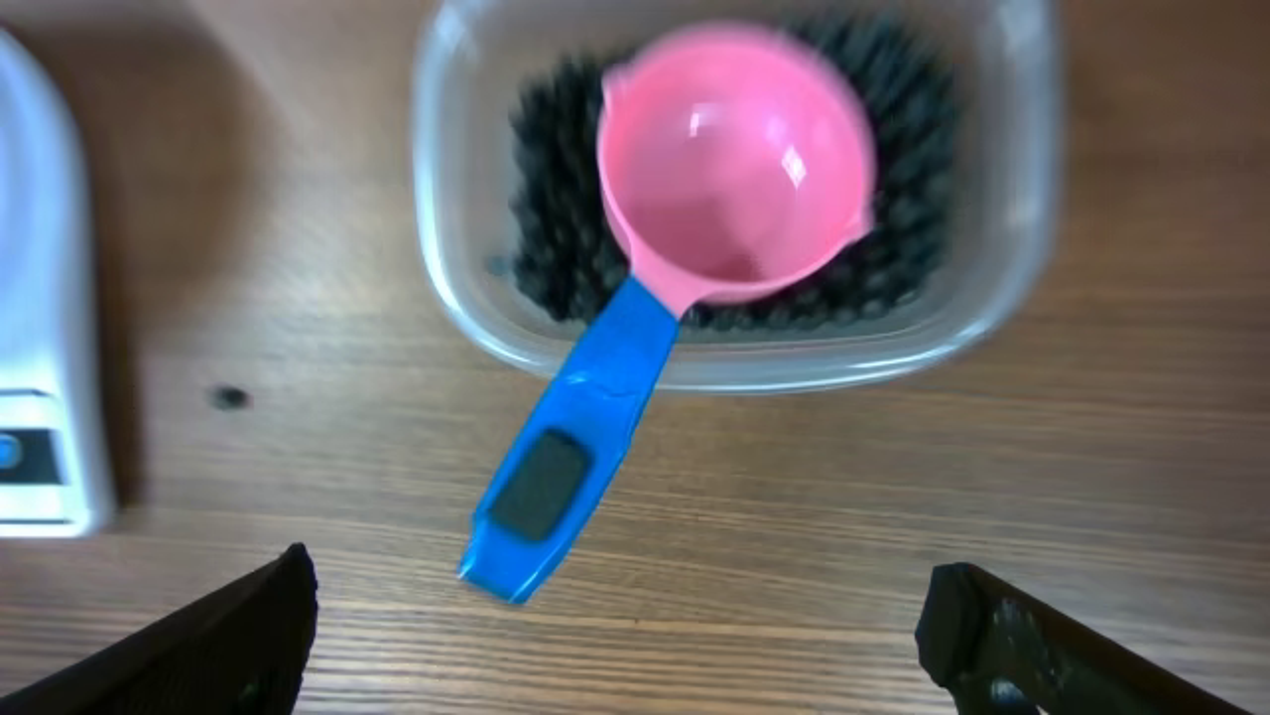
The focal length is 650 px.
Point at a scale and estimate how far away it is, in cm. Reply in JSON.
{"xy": [54, 467], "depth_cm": 25.3}
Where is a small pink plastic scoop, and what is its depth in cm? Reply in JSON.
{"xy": [735, 157], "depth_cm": 19.7}
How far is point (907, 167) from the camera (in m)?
0.184
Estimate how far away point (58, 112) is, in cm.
25.2
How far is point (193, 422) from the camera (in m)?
0.267
